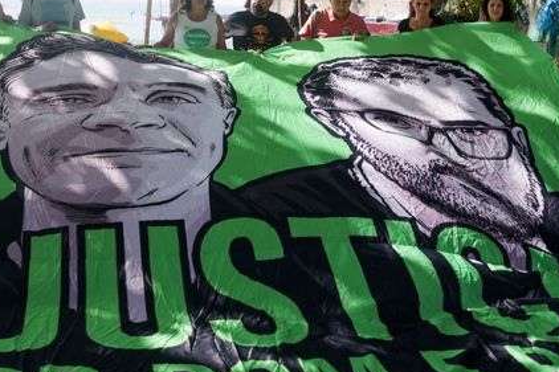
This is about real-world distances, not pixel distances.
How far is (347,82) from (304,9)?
24.1 feet

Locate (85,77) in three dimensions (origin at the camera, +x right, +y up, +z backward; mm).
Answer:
(-1024, 575, -5055)

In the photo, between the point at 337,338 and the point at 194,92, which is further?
the point at 194,92

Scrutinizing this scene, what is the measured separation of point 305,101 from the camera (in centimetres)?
524

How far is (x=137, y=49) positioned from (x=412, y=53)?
1.60 m

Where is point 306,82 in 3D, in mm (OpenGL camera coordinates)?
(154, 584, -5359)

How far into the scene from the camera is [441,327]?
4.18m

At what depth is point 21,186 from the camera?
4.56 m

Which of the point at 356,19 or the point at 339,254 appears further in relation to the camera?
the point at 356,19

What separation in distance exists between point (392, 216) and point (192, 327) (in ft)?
4.07

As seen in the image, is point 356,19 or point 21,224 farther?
point 356,19

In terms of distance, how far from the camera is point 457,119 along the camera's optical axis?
526 centimetres

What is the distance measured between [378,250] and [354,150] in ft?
2.22

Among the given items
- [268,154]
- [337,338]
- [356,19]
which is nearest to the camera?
[337,338]

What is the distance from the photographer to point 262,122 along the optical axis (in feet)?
16.6

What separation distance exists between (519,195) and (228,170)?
1558 millimetres

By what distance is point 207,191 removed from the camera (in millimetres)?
4696

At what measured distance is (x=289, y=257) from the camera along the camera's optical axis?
4464mm

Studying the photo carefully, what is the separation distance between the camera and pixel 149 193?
4630 mm

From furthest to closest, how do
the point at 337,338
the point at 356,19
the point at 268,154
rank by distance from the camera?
1. the point at 356,19
2. the point at 268,154
3. the point at 337,338

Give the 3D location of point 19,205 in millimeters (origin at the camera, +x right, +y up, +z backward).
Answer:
(-1206, -90, -4484)

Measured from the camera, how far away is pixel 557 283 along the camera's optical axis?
15.1 ft

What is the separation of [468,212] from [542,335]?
35.7 inches
